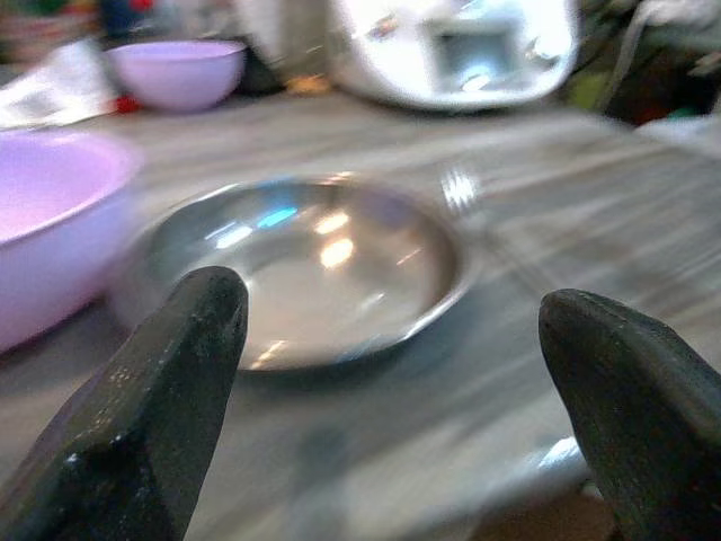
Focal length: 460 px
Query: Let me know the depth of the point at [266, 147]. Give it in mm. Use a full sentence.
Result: The distance between the lens and the point at [266, 147] is 453 millimeters.
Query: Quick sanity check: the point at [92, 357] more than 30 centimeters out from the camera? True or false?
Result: false
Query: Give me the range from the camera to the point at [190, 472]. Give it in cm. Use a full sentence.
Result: Measured from the camera, the point at [190, 472] is 7.3 centimeters away.
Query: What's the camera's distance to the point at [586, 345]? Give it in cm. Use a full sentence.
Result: In camera coordinates, the point at [586, 345] has a depth of 8.3 centimeters.
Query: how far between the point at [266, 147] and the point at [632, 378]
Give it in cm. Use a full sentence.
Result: The segment joining the point at [266, 147] and the point at [632, 378] has a length of 43.1 centimeters.
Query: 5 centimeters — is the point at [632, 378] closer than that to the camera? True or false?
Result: false
